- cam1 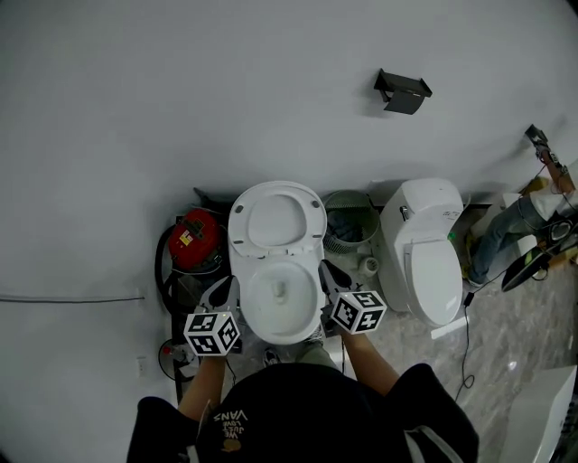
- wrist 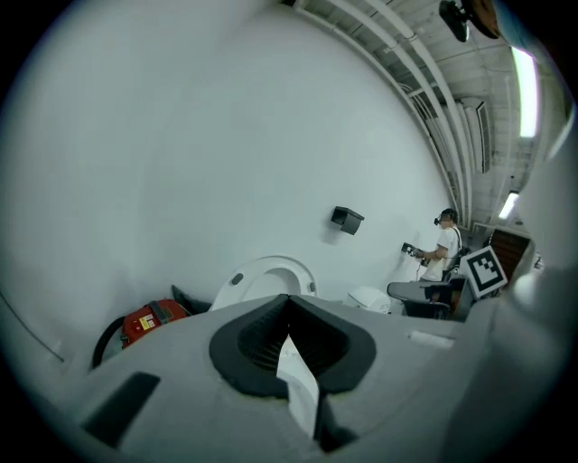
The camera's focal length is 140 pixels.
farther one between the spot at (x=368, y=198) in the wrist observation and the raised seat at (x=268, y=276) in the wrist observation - The spot at (x=368, y=198) in the wrist observation.
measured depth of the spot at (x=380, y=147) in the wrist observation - 87.1 cm.
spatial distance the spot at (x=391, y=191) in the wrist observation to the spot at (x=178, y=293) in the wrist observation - 169.1 cm.
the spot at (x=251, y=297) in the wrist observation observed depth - 39.3 cm.
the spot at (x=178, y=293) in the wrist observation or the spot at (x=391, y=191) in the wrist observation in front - The spot at (x=178, y=293) in the wrist observation.
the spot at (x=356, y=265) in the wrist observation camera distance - 103.8 cm.
